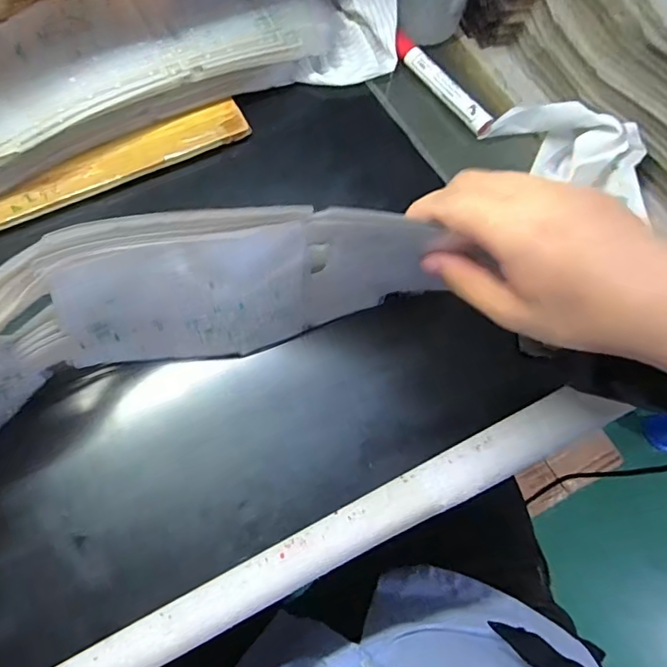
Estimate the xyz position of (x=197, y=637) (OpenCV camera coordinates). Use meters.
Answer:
(-0.083, 0.180, 0.283)

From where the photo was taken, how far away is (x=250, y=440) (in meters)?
0.330

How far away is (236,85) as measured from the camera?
1.369ft

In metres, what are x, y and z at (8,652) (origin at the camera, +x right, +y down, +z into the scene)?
(-0.190, 0.186, 0.257)

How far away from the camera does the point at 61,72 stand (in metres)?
0.337

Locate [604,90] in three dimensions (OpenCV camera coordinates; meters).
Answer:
(0.209, -0.196, 0.448)

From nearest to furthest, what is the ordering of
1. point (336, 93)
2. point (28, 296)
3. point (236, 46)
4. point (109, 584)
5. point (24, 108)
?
1. point (28, 296)
2. point (109, 584)
3. point (24, 108)
4. point (236, 46)
5. point (336, 93)

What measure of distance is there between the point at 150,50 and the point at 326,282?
0.754 feet

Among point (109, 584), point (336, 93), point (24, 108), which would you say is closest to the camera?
point (109, 584)

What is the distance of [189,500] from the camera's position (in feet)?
1.006

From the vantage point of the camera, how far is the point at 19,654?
0.848 ft

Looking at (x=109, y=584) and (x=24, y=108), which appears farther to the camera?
(x=24, y=108)

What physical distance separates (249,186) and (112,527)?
27.6 centimetres

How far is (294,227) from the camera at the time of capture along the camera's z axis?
0.282 metres

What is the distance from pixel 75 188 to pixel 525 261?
0.319 m

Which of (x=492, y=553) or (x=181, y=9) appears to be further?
(x=492, y=553)

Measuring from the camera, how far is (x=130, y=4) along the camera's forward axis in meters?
0.376

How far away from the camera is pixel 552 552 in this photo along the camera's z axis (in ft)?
4.476

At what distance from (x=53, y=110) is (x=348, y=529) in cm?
35.4

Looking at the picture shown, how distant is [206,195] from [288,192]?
0.221 feet

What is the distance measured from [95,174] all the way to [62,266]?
0.540 ft

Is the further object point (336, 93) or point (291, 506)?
point (336, 93)

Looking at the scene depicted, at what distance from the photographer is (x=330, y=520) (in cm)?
31.9
